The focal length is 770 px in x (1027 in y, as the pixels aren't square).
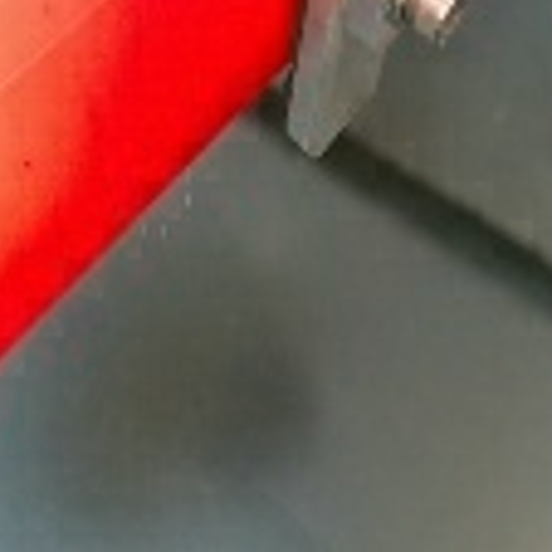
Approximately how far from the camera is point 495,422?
24.1cm

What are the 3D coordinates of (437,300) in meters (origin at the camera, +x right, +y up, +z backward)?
(0.050, -0.005, -0.255)

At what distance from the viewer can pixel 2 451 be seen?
226 millimetres

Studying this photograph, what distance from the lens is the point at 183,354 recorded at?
0.242 metres

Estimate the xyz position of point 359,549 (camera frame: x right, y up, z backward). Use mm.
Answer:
(22, -56, -225)

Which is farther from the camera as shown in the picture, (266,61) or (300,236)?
(300,236)

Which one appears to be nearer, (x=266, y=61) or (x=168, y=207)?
(x=266, y=61)

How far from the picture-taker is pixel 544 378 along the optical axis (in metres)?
0.247

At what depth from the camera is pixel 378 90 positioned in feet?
0.841

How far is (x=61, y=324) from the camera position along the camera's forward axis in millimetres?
238

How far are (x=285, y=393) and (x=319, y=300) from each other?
0.027 meters

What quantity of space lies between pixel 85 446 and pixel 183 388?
0.032m

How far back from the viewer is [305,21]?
0.427ft

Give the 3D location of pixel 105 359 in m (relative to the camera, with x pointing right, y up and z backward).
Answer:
(-0.054, -0.019, -0.239)

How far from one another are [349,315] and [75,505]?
0.311ft

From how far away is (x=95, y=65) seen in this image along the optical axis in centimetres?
10.9

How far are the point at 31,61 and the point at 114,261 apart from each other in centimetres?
14.9

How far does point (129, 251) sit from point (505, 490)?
0.410ft

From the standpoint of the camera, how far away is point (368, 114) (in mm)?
259

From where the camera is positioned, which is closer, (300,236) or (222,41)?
(222,41)

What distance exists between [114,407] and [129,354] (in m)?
0.014
